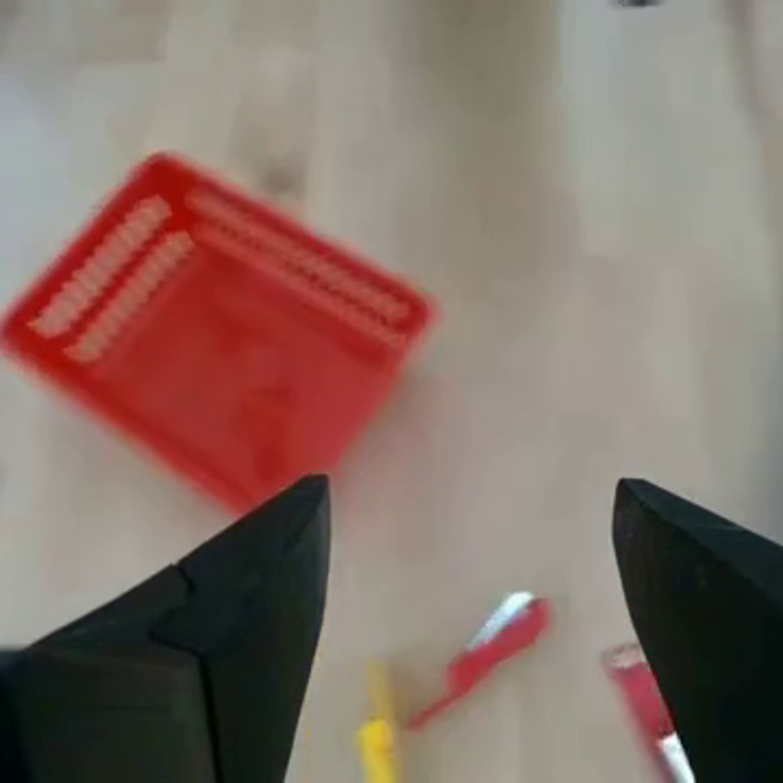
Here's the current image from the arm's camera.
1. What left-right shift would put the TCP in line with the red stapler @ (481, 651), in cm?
right by 1.7cm
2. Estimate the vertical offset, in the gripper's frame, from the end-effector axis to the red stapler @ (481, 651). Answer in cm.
down by 14.3cm
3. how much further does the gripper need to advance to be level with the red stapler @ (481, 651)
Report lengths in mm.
134mm
